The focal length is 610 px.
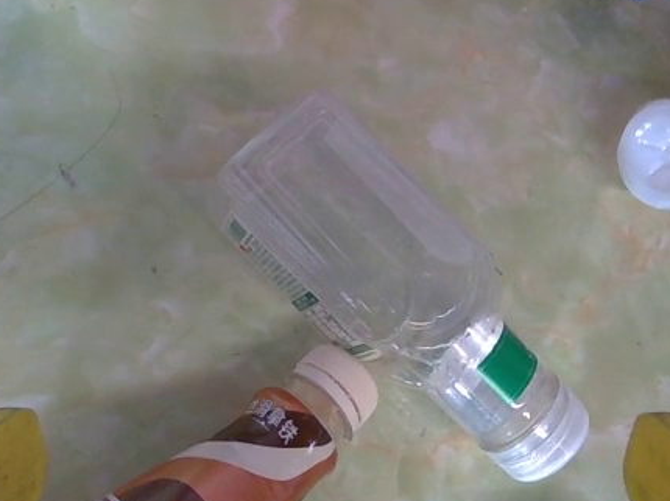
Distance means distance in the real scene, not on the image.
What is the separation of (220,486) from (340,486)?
0.227 feet

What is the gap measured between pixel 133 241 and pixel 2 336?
5.7cm

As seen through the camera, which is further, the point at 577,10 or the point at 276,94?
the point at 577,10

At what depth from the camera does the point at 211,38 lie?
0.27 m

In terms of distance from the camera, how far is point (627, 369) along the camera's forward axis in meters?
0.30

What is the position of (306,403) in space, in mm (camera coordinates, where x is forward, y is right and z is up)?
(212, -10, -52)

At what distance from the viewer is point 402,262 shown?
0.21m

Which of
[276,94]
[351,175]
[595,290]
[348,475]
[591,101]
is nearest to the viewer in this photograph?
[351,175]

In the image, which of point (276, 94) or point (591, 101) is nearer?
point (276, 94)

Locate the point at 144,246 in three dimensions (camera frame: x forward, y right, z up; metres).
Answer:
(0.242, -0.076, 0.002)

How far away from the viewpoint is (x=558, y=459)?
0.23m

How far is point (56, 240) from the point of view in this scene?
232 mm

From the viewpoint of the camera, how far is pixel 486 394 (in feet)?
0.73

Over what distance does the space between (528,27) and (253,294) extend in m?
0.22

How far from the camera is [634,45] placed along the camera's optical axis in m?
0.36

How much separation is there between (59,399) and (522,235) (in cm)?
21.4

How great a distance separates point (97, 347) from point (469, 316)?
0.445 feet

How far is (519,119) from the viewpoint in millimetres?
317

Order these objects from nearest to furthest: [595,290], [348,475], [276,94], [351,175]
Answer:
1. [351,175]
2. [348,475]
3. [276,94]
4. [595,290]

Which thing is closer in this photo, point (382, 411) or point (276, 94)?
point (382, 411)

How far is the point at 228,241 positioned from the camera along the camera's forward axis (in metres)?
0.25

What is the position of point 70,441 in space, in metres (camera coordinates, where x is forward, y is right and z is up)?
(0.217, -0.093, -0.067)

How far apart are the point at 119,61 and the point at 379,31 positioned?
128 mm
